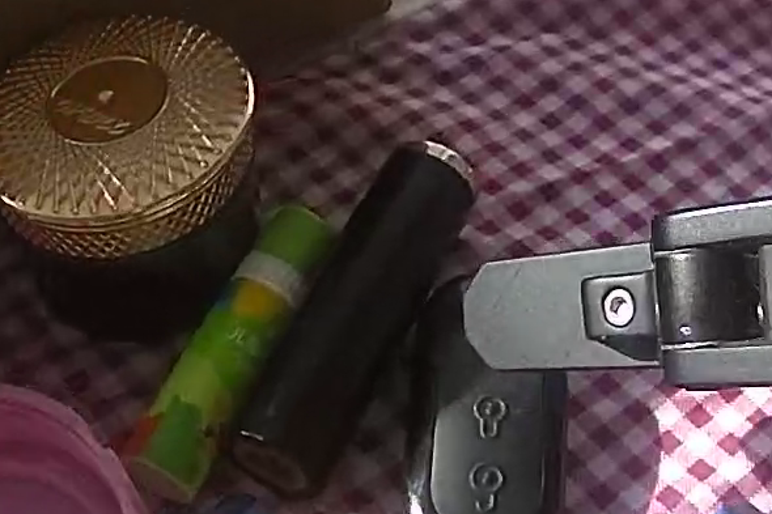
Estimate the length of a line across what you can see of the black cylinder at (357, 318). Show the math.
Physical span ≈ 1.9 cm
Edge pixels: (309, 291), (400, 342)
Apparent span = sqrt((400 - 309)^2 + (342 - 291)^2) = 104 px
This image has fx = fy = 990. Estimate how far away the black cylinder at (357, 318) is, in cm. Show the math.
Distance from the camera = focal length * physical span / apparent span = 990 * 1.9 / 104 = 18.1 cm
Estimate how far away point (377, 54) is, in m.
0.241
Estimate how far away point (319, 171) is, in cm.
21.8
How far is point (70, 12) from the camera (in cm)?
18.6
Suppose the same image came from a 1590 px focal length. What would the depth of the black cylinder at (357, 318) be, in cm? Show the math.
Distance from the camera = focal length * physical span / apparent span = 1590 * 1.9 / 104 = 29.0 cm
